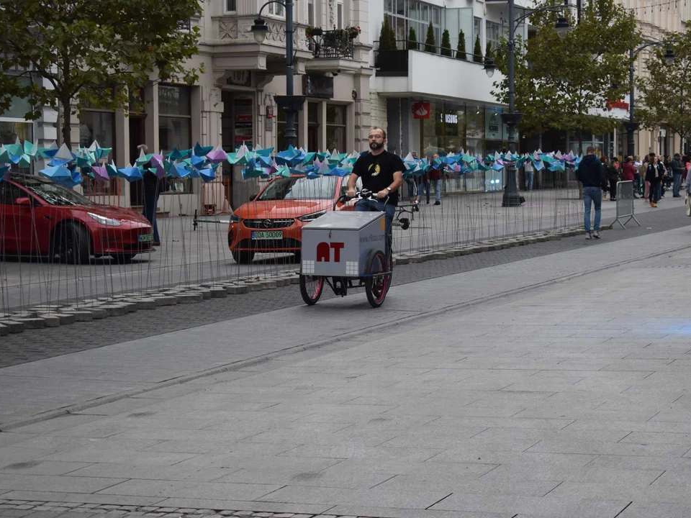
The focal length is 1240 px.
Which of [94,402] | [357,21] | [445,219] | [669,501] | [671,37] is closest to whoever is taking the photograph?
[669,501]

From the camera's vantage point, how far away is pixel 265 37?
33.9m

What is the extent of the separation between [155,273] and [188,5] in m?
6.64

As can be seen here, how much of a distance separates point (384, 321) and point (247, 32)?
24.0 meters

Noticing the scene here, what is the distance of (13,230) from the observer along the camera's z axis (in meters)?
19.4

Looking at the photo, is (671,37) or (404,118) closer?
(404,118)

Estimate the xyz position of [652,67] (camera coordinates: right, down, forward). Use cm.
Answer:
(1495, -934, 6061)

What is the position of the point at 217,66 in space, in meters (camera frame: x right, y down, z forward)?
(-3.59, -5.40, 34.81)

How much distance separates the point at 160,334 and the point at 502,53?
37908 mm

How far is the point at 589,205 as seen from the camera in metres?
24.4

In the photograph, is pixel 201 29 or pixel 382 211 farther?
pixel 201 29

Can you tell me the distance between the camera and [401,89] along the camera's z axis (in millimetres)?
45740

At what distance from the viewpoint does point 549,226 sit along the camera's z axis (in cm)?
2880

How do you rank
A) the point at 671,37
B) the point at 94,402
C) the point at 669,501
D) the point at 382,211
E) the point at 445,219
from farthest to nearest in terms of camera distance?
1. the point at 671,37
2. the point at 445,219
3. the point at 382,211
4. the point at 94,402
5. the point at 669,501

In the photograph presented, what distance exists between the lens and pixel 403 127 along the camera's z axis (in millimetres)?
48055

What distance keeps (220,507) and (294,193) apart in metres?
15.0

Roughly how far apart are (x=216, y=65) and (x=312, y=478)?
1179 inches

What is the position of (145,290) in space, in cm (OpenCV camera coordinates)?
(-236, 37, 1459)

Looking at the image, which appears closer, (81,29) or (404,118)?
(81,29)

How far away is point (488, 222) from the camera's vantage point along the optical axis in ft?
97.6

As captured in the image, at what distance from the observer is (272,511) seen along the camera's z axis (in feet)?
17.2

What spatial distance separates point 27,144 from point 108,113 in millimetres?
15662

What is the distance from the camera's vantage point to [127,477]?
19.4 ft
